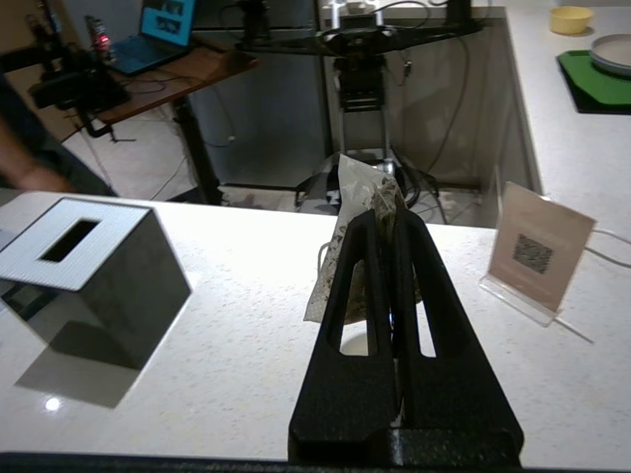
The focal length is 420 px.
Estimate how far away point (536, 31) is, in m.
1.202
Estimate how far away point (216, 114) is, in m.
1.767
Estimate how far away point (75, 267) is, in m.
0.430
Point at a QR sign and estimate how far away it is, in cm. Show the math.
Location: (531, 253)
Edge pixels: (515, 246), (549, 262)
Size in pixels = √((549 - 515)² + (262 - 246)²) = 38 px
True size ≈ 4.1 cm
Distance = focal length · true size / size in pixels = 420 · 4.1 / 38 = 45.3 cm
